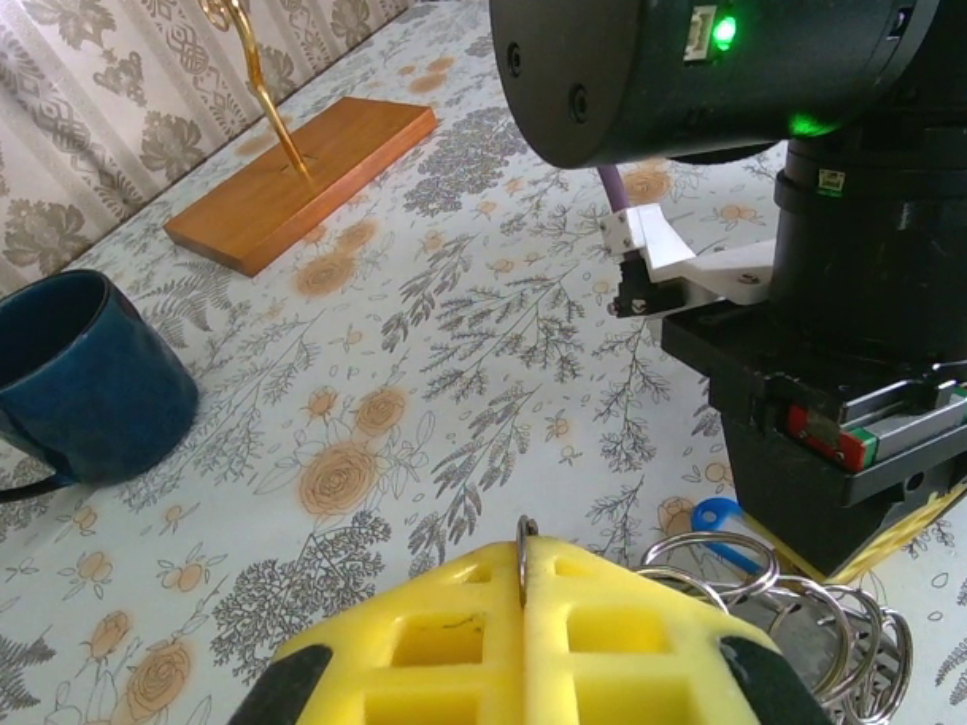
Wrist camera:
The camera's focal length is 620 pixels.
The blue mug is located 28.7 cm from the end effector's fingertips.
